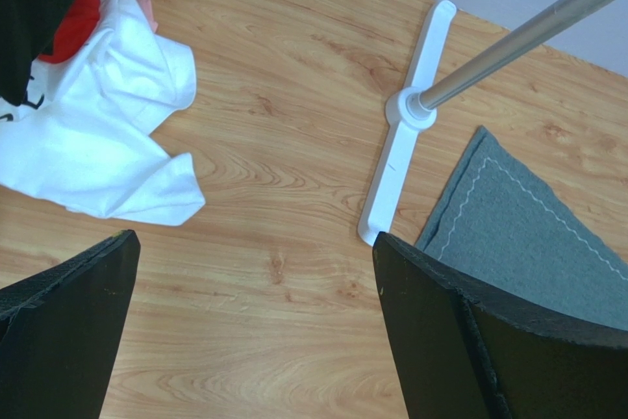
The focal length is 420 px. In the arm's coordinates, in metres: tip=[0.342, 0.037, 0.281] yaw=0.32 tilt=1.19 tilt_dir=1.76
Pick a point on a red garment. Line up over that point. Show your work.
Red garment: at (76, 28)
Going straight down, the gripper lands at: (167, 288)
Error right in the picture ≈ -0.096 m
Error up in the picture ≈ 0.191 m
Picture right, in the arm's axes = (cos(yaw), sin(yaw)) = (cos(0.32), sin(0.32)) = (0.949, 0.315)
Picture up, in the arm's axes = (-sin(yaw), cos(yaw)) = (-0.315, 0.949)
Move = error right × picture right + error up × picture up = -0.096 × (0.949, 0.315) + 0.191 × (-0.315, 0.949) = (-0.151, 0.151) m
New position = tip + move = (0.342, 0.037) + (-0.151, 0.151) = (0.191, 0.188) m
Distance to move = √((-0.151)² + 0.151²) = 0.214 m
Lined up before moving (within 0.02 m)? 0.214 ≥ 0.02, so no
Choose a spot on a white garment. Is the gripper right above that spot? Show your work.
White garment: at (76, 156)
Going straight down, the gripper lands at: (167, 288)
Error right in the picture ≈ -0.091 m
Error up in the picture ≈ 0.112 m
Picture right, in the arm's axes = (cos(yaw), sin(yaw)) = (cos(0.32), sin(0.32)) = (0.949, 0.315)
Picture up, in the arm's axes = (-sin(yaw), cos(yaw)) = (-0.315, 0.949)
Move = error right × picture right + error up × picture up = -0.091 × (0.949, 0.315) + 0.112 × (-0.315, 0.949) = (-0.122, 0.078) m
New position = tip + move = (0.342, 0.037) + (-0.122, 0.078) = (0.220, 0.115) m
Distance to move = √((-0.122)² + 0.078²) = 0.145 m
Lined up (within 0.02 m)? 0.145 ≥ 0.02, so no
